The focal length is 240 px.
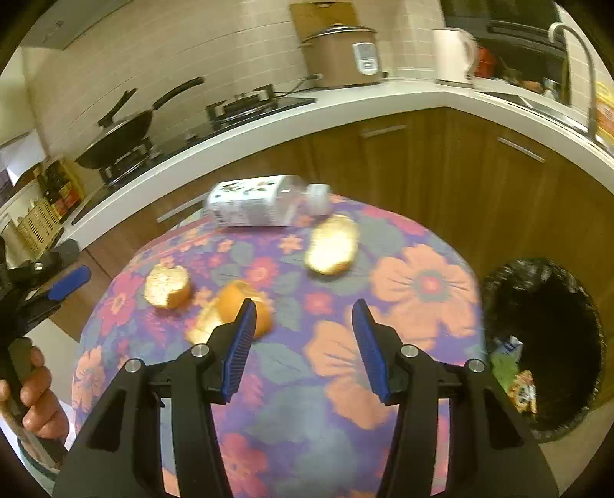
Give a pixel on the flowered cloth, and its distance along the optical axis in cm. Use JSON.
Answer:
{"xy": [422, 284], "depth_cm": 21.0}

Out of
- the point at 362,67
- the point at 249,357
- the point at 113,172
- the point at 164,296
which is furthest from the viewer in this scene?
the point at 362,67

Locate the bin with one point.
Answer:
[545,345]

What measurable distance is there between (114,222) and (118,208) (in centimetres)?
3.8

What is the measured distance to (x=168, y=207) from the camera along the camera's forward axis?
43.4 centimetres

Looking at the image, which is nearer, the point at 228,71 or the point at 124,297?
the point at 124,297

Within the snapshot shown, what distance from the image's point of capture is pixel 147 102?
65.8 centimetres

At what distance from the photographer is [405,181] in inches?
25.59

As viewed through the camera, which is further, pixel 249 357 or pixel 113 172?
pixel 113 172

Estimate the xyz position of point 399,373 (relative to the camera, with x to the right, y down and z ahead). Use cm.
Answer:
(3.2, 4.2, 6.8)

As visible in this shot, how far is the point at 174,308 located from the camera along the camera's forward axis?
270 mm

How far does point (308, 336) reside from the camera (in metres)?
0.21

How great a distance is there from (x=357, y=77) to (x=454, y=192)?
0.51 meters

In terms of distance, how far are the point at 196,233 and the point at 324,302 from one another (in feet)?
0.91

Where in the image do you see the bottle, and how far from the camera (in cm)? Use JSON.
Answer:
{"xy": [265, 205], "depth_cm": 29.5}

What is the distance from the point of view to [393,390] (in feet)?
0.20

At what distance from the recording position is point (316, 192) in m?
0.28

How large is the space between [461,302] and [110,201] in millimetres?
614

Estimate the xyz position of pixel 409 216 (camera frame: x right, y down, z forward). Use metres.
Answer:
(0.355, -0.113, 0.752)

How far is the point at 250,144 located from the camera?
42.2 cm
